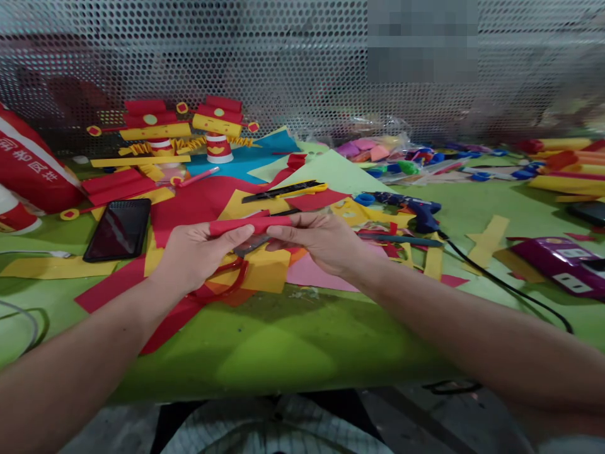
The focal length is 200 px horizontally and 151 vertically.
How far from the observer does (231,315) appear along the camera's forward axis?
0.206 m

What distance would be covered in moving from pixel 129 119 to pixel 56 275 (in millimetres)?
412

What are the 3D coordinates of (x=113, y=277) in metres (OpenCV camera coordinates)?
(-0.244, 0.089, 0.200)

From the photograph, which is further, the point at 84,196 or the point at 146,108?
the point at 146,108

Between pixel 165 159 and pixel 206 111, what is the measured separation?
163 mm

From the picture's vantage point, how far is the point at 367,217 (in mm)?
361

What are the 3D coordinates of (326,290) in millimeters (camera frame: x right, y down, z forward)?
(27, 107, 268)

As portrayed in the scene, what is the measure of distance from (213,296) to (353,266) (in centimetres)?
16.1

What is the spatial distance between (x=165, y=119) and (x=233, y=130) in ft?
0.489

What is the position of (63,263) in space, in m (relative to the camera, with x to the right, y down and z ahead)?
(-0.328, 0.067, 0.192)

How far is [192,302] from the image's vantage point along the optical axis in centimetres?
20.3

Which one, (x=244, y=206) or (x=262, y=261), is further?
(x=244, y=206)

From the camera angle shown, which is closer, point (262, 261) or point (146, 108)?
point (262, 261)

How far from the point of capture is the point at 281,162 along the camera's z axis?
496mm

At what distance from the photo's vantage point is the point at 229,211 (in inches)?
13.81

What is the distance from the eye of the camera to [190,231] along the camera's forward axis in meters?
0.158

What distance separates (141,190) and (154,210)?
71 mm

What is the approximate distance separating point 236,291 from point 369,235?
0.234 meters

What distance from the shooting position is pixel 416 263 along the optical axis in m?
0.340

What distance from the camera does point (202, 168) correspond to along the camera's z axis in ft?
1.425

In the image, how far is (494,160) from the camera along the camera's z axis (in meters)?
0.715
